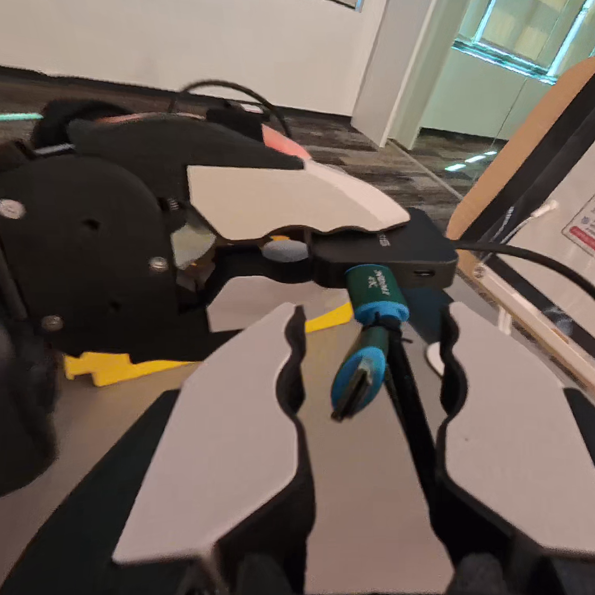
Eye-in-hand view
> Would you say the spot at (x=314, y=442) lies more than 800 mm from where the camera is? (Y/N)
N
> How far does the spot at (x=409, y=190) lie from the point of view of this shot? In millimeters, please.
approximately 2915 mm
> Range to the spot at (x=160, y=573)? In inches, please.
approximately 2.4 in
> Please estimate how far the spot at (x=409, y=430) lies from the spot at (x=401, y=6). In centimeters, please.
approximately 367.0 cm
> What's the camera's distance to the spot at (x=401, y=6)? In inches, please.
approximately 120.9 in
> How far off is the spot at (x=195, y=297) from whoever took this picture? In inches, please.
approximately 7.1 in
